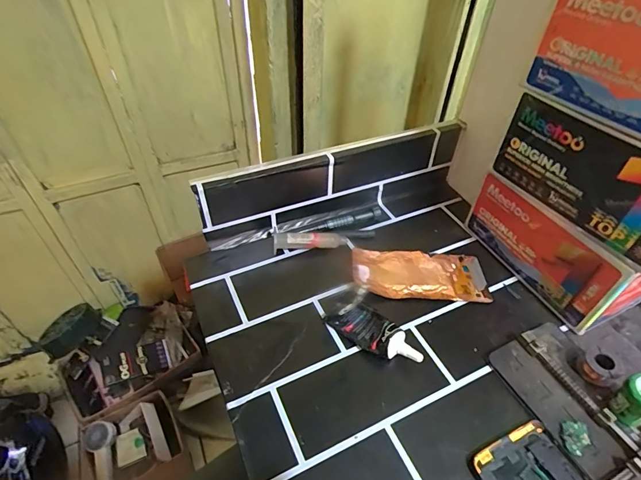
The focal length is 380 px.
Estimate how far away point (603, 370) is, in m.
0.34
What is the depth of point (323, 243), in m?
0.45
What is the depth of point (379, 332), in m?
0.36
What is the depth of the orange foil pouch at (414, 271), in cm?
43.7
